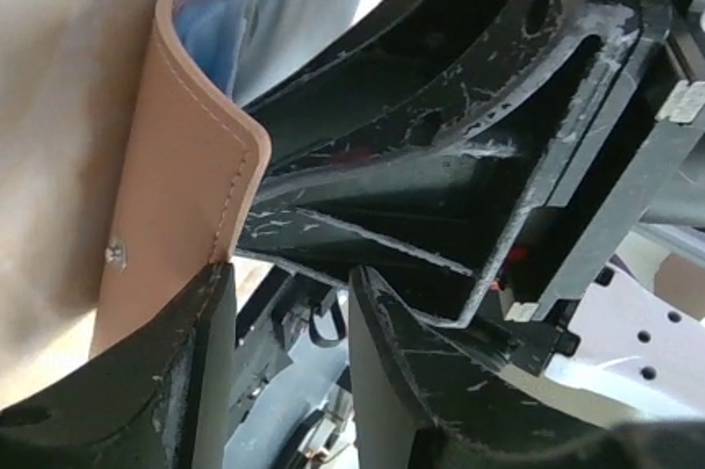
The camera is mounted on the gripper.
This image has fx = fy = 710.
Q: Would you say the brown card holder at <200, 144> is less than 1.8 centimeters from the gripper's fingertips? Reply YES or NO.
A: NO.
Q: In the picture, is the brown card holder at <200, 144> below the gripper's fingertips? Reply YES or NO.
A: NO.
